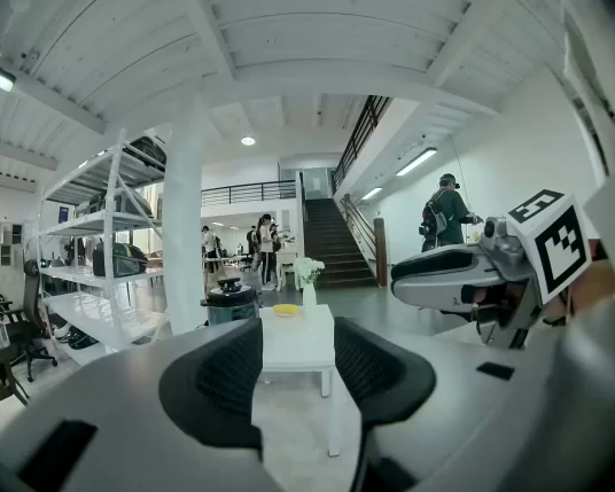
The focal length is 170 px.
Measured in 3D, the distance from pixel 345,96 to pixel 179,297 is 23.8 feet.
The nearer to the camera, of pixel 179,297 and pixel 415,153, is pixel 179,297.
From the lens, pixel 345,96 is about 16.1 feet away.
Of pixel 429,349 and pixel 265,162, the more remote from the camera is pixel 265,162.
